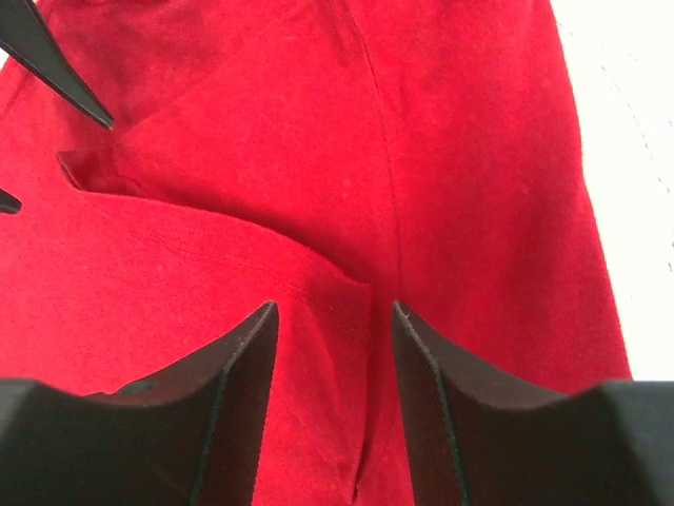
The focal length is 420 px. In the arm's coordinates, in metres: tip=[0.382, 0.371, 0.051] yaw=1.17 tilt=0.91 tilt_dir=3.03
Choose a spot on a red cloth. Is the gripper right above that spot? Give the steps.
Red cloth: at (335, 158)
Spot straight below the gripper: (355, 302)
Error right in the picture ≈ -0.009 m
Error up in the picture ≈ 0.060 m
Picture right, in the arm's axes = (cos(yaw), sin(yaw)) = (cos(1.17), sin(1.17)) = (0.390, 0.921)
Picture up, in the arm's axes = (-sin(yaw), cos(yaw)) = (-0.921, 0.390)
Move = error right × picture right + error up × picture up = -0.009 × (0.390, 0.921) + 0.060 × (-0.921, 0.390) = (-0.059, 0.015) m
Target = tip + move = (0.382, 0.371) + (-0.059, 0.015) = (0.323, 0.386) m
Distance to move = √((-0.059)² + 0.015²) = 0.061 m
Lined up (within 0.02 m)? 0.061 ≥ 0.02, so no
